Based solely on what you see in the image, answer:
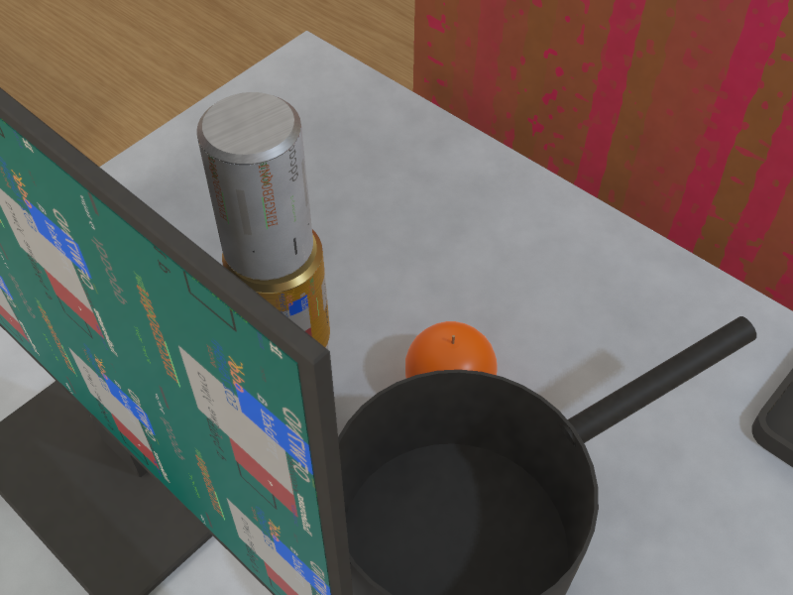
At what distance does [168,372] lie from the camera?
48.0 cm

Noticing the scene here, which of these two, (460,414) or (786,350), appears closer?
(460,414)

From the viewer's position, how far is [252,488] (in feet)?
1.650

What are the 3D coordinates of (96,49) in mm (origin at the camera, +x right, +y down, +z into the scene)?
(-727, -602, 2289)

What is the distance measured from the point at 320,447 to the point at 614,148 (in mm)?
999

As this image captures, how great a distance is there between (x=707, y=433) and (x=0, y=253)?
0.606m

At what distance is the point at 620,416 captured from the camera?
0.727 meters

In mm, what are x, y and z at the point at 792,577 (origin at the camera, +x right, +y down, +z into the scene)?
(322, 228, 768)

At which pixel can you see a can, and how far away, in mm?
[258, 183], 594 mm

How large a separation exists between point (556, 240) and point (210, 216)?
368mm

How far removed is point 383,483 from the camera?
2.672 feet

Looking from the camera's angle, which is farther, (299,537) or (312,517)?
(299,537)

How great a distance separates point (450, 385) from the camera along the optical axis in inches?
30.13

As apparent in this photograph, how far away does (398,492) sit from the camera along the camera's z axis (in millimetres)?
809

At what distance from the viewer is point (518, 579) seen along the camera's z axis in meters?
0.763

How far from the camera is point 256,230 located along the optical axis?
628mm

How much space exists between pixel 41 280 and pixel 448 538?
1.305 feet

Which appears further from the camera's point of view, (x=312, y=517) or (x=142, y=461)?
(x=142, y=461)
